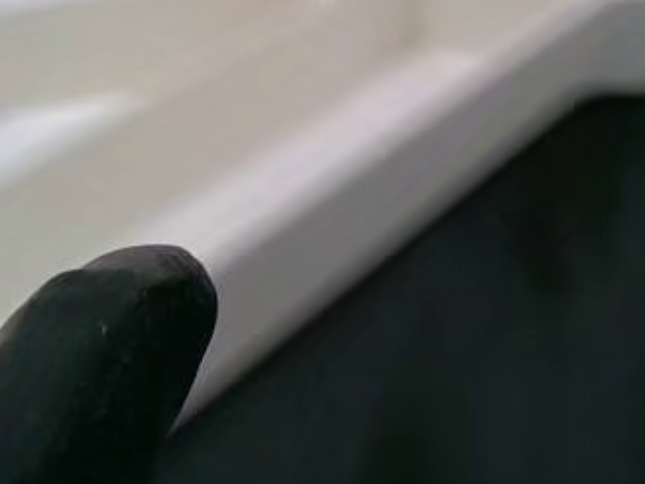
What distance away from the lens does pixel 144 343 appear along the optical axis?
3.14 inches

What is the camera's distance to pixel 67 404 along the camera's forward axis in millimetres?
67

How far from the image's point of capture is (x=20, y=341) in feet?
0.235

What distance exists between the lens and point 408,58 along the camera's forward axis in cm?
25.0

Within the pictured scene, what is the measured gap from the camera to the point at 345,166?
179 millimetres

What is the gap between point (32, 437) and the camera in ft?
0.207
